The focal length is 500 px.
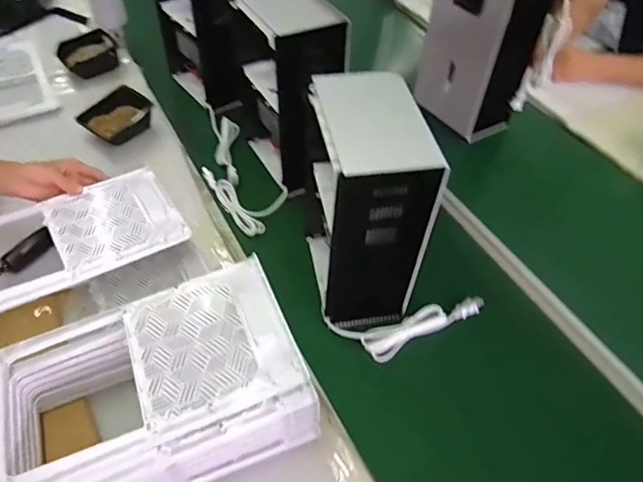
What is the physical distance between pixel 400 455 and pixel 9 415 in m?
0.66

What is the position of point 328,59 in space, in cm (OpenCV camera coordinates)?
(1.3, -32.0, 87.7)

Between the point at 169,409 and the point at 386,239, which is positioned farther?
the point at 386,239

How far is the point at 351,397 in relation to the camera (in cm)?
100.6

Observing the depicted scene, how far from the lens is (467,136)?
116.9 cm

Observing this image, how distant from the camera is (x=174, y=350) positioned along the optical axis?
614mm

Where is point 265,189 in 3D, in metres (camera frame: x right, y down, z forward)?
(-0.114, -0.105, 1.019)

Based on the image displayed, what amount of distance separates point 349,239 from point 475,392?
18.69 inches

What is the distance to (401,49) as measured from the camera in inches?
71.57

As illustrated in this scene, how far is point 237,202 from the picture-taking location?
1015 mm

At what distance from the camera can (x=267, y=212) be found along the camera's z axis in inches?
38.51

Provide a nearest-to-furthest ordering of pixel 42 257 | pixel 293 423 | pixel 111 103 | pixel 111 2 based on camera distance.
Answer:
pixel 293 423 → pixel 42 257 → pixel 111 103 → pixel 111 2

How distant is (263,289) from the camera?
65.0 cm

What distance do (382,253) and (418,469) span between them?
0.47 m

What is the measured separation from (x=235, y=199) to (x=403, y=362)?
47.9 cm

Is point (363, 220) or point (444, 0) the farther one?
point (444, 0)

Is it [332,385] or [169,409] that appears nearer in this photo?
[169,409]

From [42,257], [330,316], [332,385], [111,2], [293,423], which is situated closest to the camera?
[293,423]

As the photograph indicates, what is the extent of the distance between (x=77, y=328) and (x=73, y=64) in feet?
2.99

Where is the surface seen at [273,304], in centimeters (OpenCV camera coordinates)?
(-6.1, 8.2, 63.6)

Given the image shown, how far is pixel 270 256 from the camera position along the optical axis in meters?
0.99

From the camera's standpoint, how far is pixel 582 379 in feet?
2.79

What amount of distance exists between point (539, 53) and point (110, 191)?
2.981 ft
